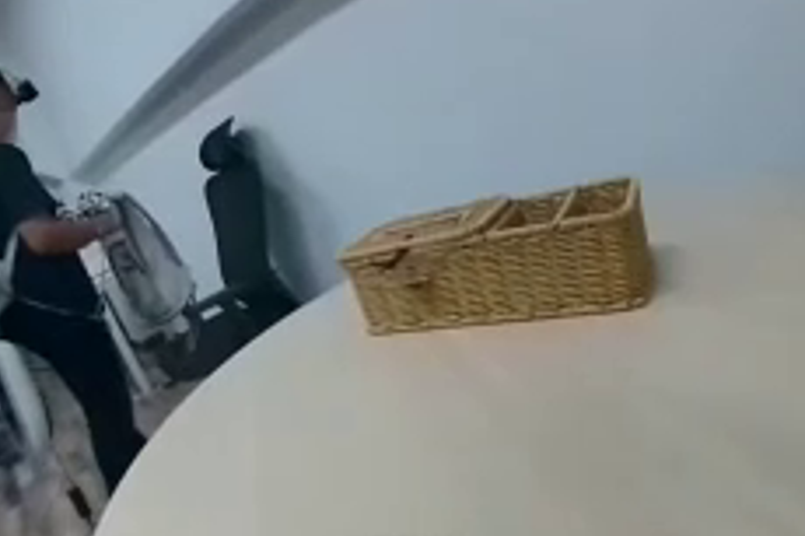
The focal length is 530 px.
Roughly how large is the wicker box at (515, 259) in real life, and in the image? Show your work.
True size: about 29.4 cm
Opposite edges: (350, 282), (645, 241)
Apparent size = sqrt((645 - 350)^2 + (282 - 241)^2) = 298 px
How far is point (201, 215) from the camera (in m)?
2.487
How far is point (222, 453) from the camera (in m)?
0.472
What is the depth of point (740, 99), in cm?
84.3
